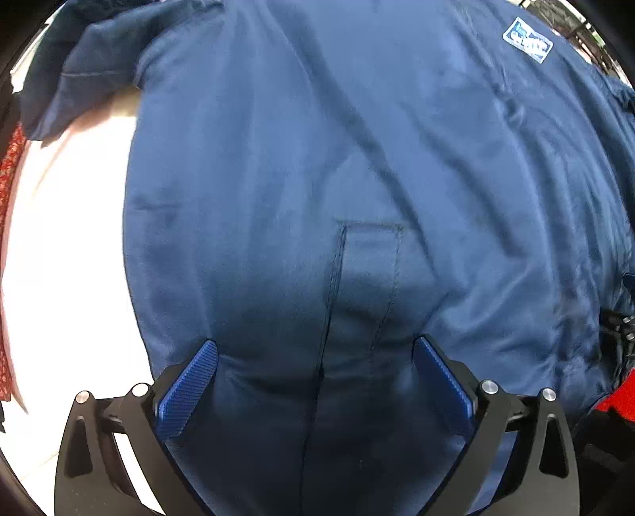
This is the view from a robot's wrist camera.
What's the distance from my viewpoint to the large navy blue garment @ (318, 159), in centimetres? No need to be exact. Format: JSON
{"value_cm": 10}
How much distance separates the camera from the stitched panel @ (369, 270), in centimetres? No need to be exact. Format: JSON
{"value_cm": 10}
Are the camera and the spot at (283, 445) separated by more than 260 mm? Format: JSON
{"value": false}
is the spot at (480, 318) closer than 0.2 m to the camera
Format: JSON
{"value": true}
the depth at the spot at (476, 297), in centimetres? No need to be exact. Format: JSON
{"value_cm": 11}
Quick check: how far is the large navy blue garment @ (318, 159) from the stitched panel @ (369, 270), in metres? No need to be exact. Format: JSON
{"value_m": 0.05}
